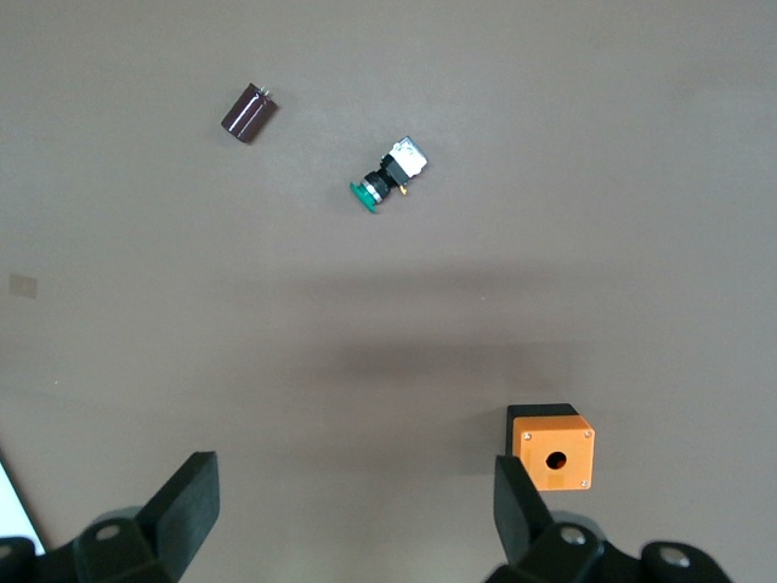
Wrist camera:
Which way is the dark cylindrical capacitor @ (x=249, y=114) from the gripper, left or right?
Left
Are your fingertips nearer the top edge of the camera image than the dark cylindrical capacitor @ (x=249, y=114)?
No
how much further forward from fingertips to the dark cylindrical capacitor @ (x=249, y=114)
32.2 centimeters
